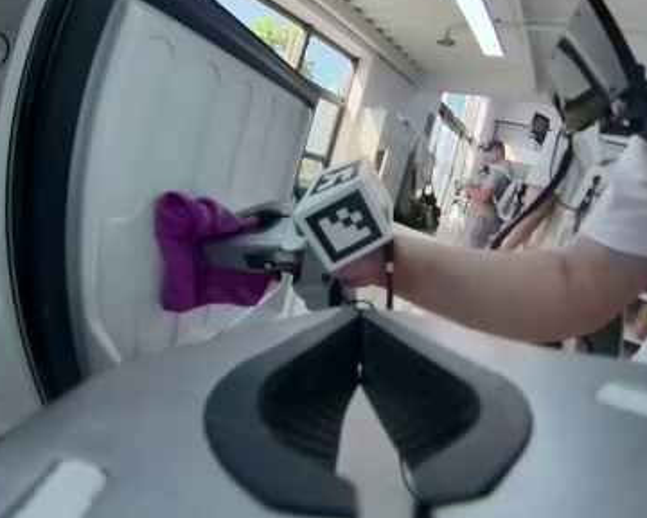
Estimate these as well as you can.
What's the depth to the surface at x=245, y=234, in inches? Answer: I'd estimate 10 in.
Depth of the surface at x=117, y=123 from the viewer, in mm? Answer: About 154 mm from the camera.
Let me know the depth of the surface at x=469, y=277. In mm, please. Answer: Looks like 269 mm.
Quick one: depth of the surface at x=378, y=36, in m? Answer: 2.41 m.
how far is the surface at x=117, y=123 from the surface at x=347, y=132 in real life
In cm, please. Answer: Close to 322 cm.
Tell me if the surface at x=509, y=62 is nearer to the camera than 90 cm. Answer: No.
